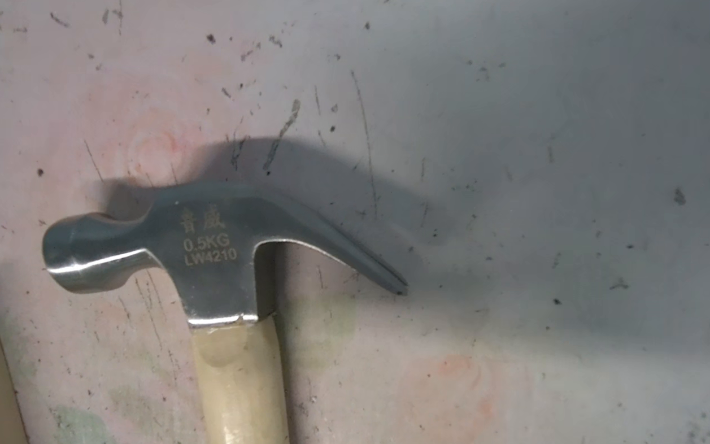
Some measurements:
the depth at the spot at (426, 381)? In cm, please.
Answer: 14.2 centimeters.
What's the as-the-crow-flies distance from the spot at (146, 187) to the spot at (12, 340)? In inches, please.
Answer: 3.9 inches.
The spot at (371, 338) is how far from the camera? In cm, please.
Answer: 14.7 centimeters.
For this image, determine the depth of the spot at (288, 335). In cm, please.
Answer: 15.3 centimeters.
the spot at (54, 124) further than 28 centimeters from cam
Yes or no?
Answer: No.
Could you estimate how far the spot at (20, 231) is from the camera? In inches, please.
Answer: 6.9 inches.
